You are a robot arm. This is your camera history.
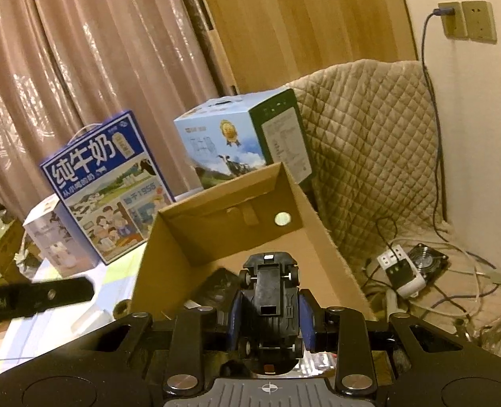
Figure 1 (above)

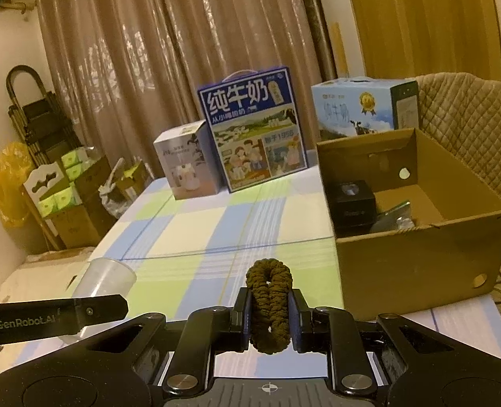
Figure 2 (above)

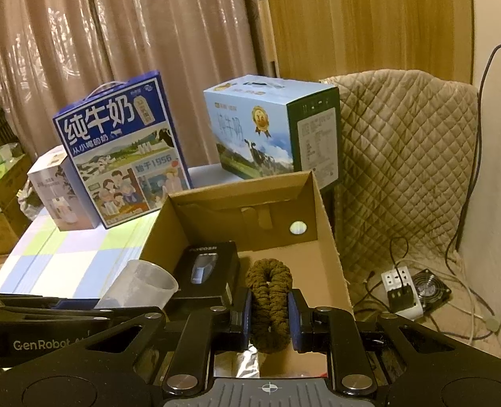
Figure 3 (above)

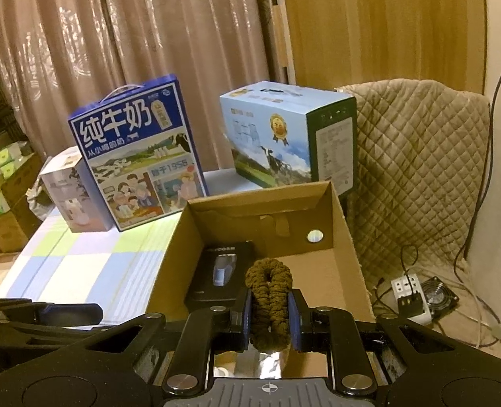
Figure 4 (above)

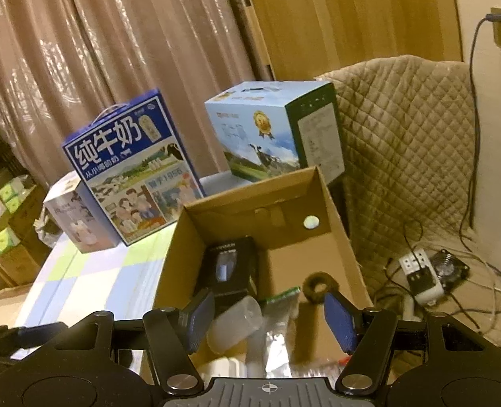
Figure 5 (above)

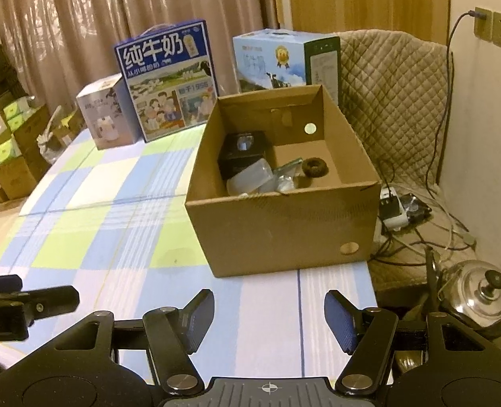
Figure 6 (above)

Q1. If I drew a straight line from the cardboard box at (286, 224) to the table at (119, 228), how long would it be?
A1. 340 mm

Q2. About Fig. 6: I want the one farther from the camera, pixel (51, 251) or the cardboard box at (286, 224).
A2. pixel (51, 251)

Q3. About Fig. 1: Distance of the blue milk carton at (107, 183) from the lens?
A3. 576 mm

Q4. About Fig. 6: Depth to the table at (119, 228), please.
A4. 516 mm

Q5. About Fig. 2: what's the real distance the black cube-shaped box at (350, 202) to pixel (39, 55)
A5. 2435 mm

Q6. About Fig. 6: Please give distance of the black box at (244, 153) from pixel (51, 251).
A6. 430 mm

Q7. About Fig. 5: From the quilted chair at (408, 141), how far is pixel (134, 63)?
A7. 1370 mm

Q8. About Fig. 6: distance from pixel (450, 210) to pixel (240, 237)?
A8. 848 mm

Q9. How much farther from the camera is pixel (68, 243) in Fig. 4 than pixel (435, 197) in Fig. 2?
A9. 150 mm

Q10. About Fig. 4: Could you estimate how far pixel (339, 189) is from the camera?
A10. 553 mm

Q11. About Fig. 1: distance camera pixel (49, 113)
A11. 1384 mm

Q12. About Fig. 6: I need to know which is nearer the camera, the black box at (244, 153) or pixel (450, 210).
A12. the black box at (244, 153)

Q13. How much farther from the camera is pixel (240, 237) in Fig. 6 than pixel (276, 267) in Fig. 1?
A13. 202 mm

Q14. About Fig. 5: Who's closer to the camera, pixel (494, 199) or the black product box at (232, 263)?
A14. the black product box at (232, 263)

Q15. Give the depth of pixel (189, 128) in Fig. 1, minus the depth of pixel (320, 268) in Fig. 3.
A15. 224 mm

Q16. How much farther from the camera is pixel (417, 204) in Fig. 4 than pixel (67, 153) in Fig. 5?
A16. 170 mm

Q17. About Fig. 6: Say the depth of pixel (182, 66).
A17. 667 mm

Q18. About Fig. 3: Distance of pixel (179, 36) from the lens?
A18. 1311 mm

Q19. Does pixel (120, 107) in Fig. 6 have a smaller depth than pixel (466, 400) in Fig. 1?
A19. nope

